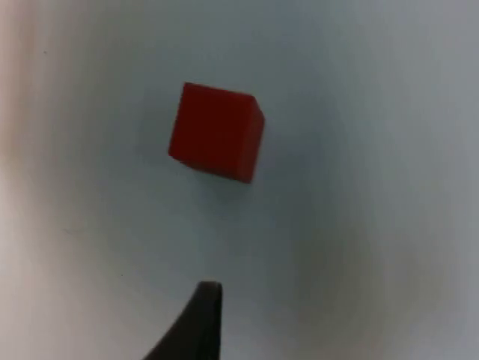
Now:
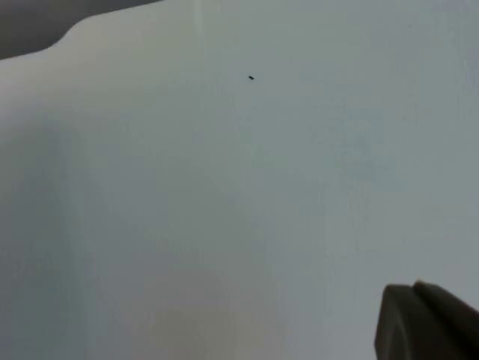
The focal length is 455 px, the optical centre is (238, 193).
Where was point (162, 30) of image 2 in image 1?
out of view
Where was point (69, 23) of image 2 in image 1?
out of view
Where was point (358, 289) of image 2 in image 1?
out of view
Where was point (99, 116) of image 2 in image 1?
out of view
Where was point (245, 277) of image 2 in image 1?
[460, 25]
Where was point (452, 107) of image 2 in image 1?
out of view
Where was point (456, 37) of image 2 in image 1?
out of view
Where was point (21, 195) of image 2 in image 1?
out of view
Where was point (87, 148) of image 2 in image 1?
out of view
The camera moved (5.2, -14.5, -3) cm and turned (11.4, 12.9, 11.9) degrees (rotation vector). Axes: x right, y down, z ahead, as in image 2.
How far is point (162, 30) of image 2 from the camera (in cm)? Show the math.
Match in image 1: out of view, so can't triangulate
Depth by eye ~ 48.8 cm
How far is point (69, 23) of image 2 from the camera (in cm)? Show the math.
Match in image 1: out of view, so can't triangulate
Depth by eye ~ 54.8 cm
